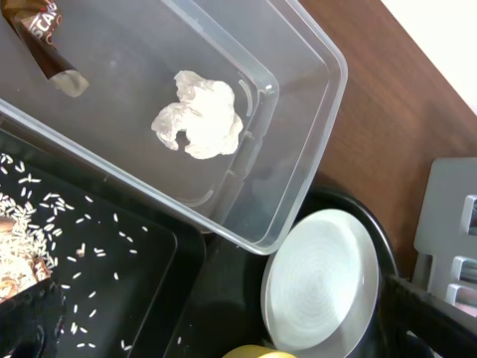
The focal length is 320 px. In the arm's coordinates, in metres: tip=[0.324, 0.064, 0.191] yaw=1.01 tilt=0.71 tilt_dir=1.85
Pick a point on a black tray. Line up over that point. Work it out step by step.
Black tray: at (137, 302)
Where the gripper would land: (102, 229)
Error right in the image ~ 0.032 m
Error up in the image ~ -0.067 m
Image right, in the arm's axes = (cos(yaw), sin(yaw)) = (cos(1.01), sin(1.01)) = (0.532, 0.847)
Image up, in the arm's axes = (-sin(yaw), cos(yaw)) = (-0.847, 0.532)
Move = error right * image right + error up * image up = 0.032 * (0.532, 0.847) + (-0.067) * (-0.847, 0.532) = (0.074, -0.009) m
New position = tip + move = (0.324, 0.064) + (0.074, -0.009) = (0.398, 0.055) m
Length of the move = sqrt(0.074**2 + (-0.009)**2) = 0.075 m
Lined up to begin with (within 0.02 m)? 0.075 >= 0.02, so no
